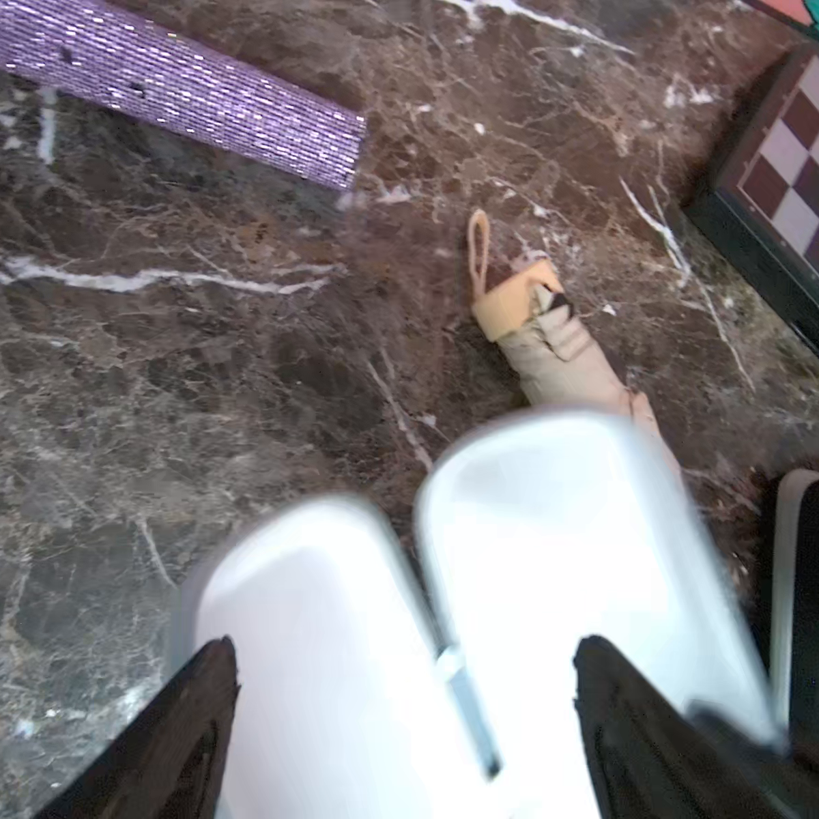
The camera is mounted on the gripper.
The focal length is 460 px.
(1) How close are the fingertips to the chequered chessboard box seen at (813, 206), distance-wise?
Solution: Distance is 40.1cm.
